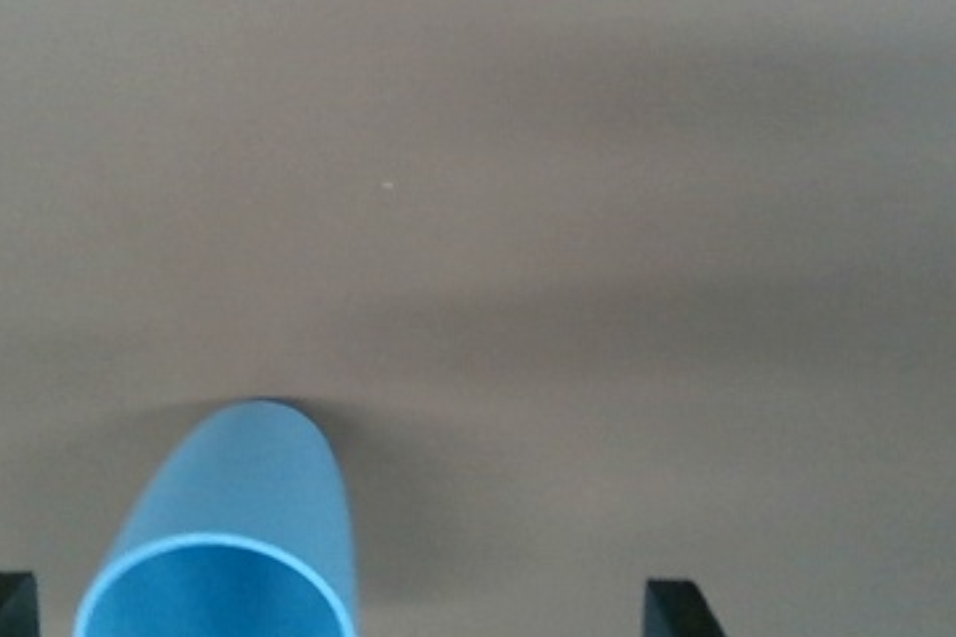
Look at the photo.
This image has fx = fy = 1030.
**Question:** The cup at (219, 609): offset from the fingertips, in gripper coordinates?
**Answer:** left 5.4 cm, down 8.7 cm, forward 17.0 cm

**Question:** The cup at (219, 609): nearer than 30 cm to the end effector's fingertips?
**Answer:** yes

